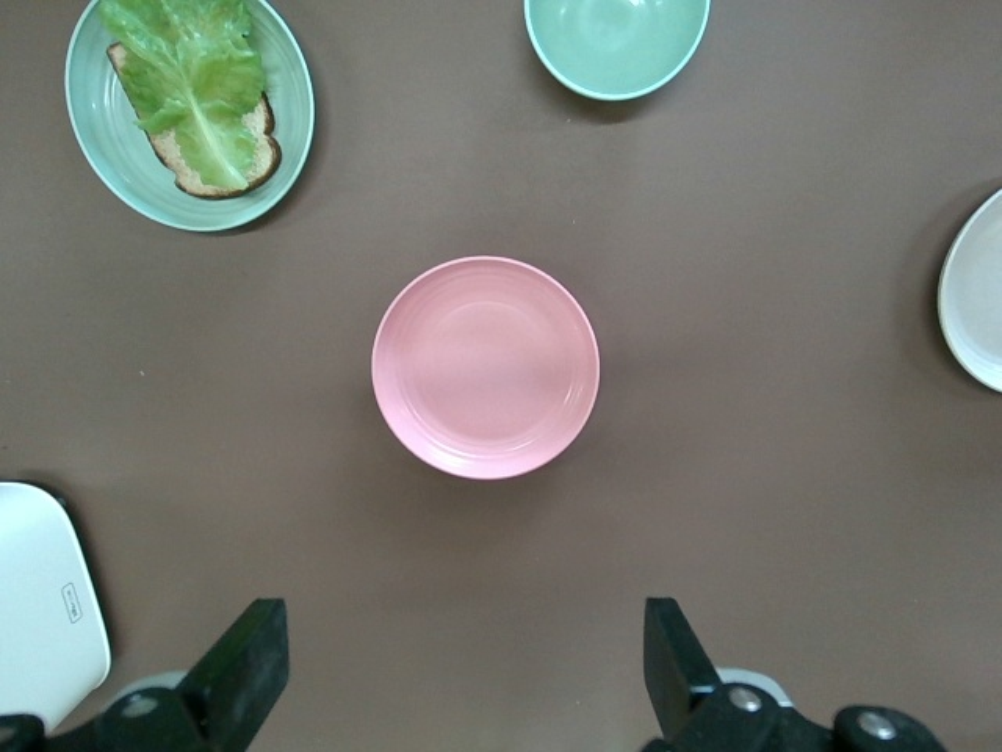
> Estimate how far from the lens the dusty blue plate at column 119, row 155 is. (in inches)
It's about 20.0 inches away.
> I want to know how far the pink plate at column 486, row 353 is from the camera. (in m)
Approximately 0.548 meters.
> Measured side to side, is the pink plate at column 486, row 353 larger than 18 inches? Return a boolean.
False
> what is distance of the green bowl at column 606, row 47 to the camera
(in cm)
Roughly 48.5 centimeters.
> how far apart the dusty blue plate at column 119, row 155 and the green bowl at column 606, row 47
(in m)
~0.415 meters
